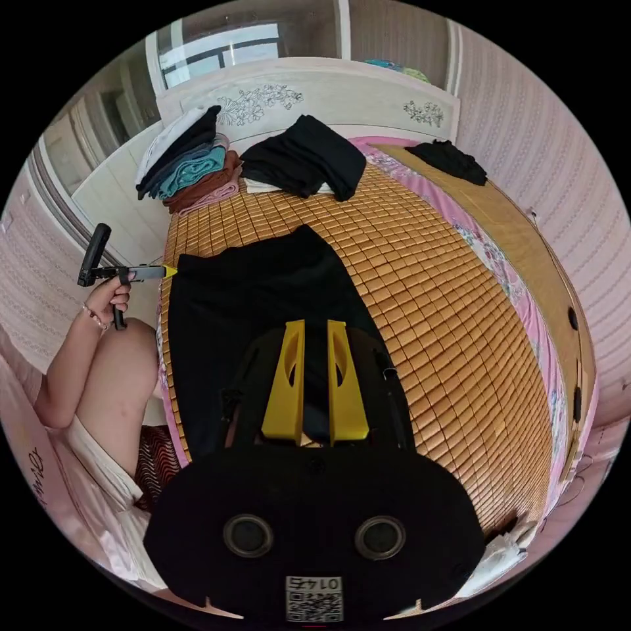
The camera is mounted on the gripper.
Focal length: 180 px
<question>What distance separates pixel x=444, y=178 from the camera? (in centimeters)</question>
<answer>53.5</answer>
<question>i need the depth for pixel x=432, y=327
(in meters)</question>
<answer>0.286</answer>
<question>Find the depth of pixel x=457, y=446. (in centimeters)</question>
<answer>20.6</answer>
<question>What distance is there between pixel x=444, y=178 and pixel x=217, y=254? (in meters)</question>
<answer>0.917</answer>
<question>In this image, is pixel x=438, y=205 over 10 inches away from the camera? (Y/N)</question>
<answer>Y</answer>
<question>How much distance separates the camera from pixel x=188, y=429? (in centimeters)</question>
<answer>22.1</answer>
